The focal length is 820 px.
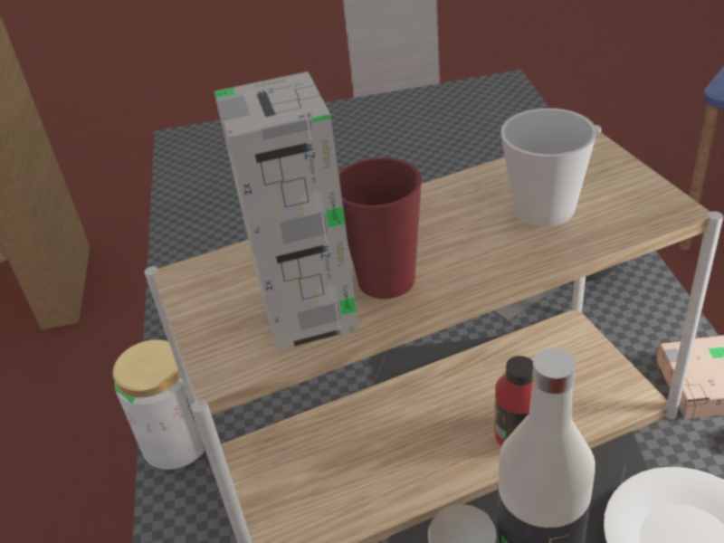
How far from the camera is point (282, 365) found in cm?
64.9

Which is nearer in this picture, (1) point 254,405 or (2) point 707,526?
(2) point 707,526

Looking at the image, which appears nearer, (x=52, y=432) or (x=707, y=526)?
(x=707, y=526)

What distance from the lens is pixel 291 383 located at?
2.135 feet

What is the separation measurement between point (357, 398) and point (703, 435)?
1.270 feet

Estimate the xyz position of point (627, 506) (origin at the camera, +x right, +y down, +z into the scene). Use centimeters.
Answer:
(26.7, 23.6, 82.0)

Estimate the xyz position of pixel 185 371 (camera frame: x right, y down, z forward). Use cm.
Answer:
(-18.1, 10.2, 83.7)

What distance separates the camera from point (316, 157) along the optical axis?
562 millimetres

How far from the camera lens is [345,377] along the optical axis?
1.01 metres

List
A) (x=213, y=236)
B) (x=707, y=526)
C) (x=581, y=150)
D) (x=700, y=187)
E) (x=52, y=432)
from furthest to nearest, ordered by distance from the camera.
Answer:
(x=700, y=187)
(x=52, y=432)
(x=213, y=236)
(x=707, y=526)
(x=581, y=150)

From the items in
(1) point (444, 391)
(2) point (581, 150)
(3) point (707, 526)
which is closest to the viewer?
(2) point (581, 150)

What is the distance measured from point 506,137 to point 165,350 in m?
0.42

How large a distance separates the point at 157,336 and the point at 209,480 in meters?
0.26

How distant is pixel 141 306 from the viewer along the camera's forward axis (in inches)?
88.06

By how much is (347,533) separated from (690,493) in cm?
34.9

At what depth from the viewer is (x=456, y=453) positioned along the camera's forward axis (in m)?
0.89

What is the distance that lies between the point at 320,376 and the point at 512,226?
364mm

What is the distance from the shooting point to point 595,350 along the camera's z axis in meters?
0.98

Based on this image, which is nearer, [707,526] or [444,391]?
[707,526]

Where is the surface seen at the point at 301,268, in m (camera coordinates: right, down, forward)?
(-0.045, -0.002, 0.617)

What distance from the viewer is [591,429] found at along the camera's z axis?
0.90 meters

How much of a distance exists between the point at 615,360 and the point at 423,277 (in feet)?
1.21

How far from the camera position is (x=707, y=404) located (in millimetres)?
900
